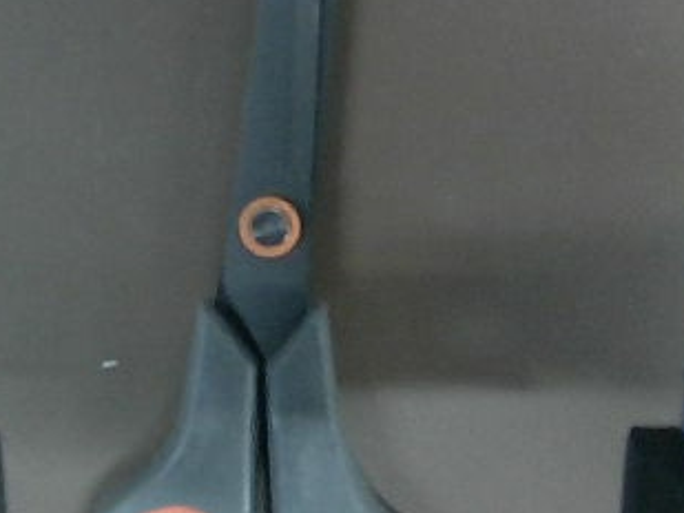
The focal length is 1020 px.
* **depth of the spot at pixel (623, 111):** 184 millimetres
* **distance the spot at pixel (322, 3) to the spot at pixel (147, 496):** 96 millimetres
* **camera-to-spot at pixel (147, 496) distance:** 191 millimetres
* **straight-line distance the spot at pixel (623, 111) to the spot at pixel (322, 100):** 52 millimetres
* **range the spot at pixel (570, 319) to the spot at pixel (293, 281):** 51 millimetres
* **the spot at pixel (570, 319) z-depth:** 193 millimetres
* **the spot at pixel (293, 281) camera range:** 186 millimetres
